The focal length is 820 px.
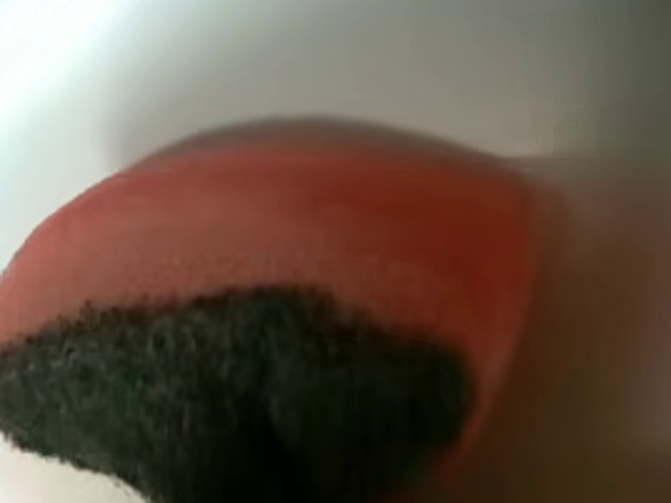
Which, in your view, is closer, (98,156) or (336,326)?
(336,326)

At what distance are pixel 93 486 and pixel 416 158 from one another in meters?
0.066

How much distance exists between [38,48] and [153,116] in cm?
1.7

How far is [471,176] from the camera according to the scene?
3.44 inches

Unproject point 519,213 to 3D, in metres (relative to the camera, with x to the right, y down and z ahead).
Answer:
(0.019, -0.004, 0.088)

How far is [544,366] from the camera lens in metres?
0.092

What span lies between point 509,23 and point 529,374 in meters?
0.038

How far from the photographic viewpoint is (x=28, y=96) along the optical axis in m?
0.098

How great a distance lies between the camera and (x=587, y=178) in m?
0.085

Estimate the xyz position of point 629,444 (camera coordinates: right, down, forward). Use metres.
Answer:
(0.032, 0.021, 0.092)

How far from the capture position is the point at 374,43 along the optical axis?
0.086 meters

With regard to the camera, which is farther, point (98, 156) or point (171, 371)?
point (98, 156)

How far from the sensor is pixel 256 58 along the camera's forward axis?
0.090 m

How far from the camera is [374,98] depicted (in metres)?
0.088

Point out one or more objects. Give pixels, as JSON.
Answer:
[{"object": "red sponge", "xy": [279, 264]}]

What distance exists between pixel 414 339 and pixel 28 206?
0.055 meters

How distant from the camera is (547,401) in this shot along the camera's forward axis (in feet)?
0.304
